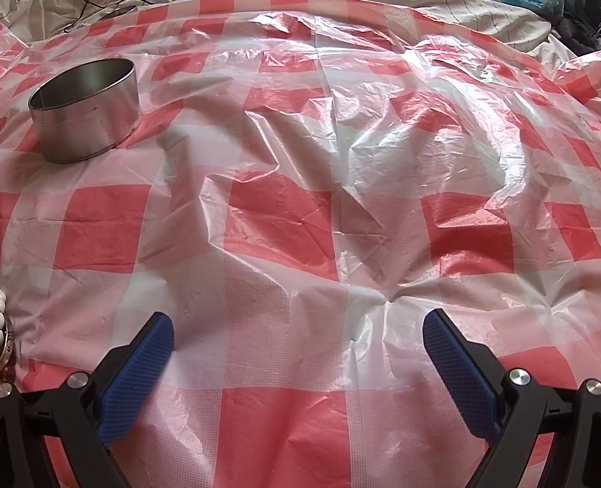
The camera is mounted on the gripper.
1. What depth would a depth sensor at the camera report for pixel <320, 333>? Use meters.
0.121 m.
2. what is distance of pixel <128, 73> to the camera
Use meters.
0.193 m.
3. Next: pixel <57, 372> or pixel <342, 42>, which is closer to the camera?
Pixel <57, 372>.
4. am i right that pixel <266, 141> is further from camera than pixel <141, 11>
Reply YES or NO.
NO.
